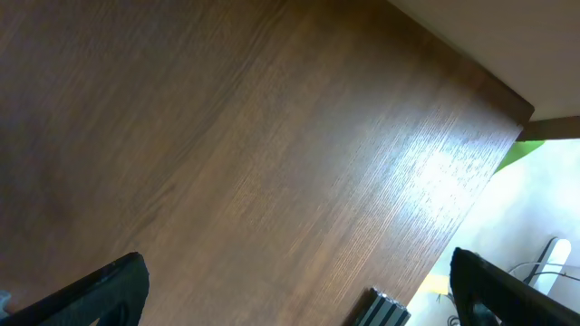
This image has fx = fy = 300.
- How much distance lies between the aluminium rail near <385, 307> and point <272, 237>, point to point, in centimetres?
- About 19.3 cm
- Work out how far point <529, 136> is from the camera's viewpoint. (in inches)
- About 18.6 in
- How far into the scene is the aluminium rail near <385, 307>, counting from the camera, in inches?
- About 16.7 in
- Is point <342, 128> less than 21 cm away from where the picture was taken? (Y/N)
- N
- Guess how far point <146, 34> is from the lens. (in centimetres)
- About 39.1 cm
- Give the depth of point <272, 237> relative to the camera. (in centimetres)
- About 42.0 cm
